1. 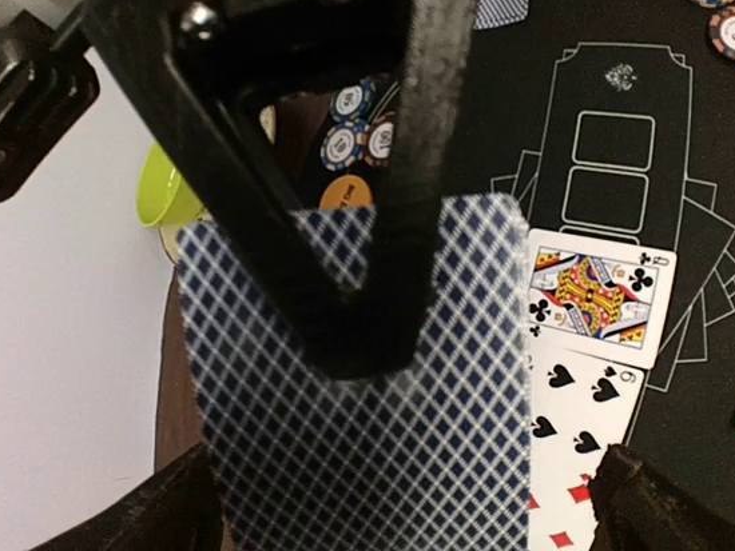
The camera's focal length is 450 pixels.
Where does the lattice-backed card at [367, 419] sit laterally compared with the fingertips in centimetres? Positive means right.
-0.8
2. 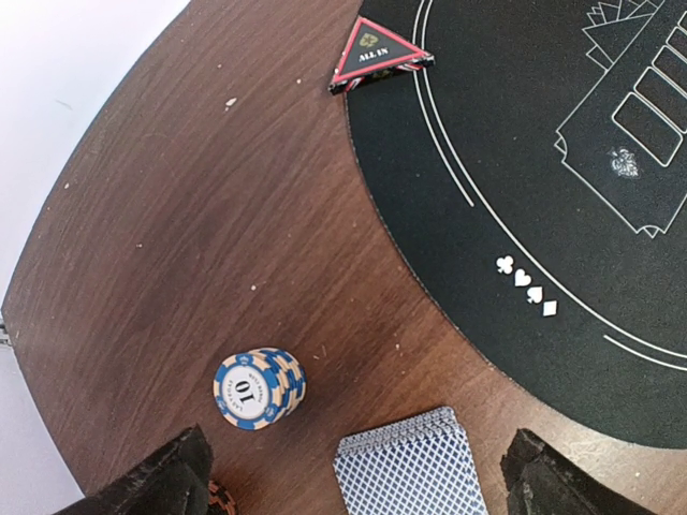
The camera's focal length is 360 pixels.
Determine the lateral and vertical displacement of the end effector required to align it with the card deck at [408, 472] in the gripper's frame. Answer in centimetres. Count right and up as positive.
[2.5, -6.4]
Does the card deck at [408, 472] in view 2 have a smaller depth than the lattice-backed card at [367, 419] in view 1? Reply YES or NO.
NO
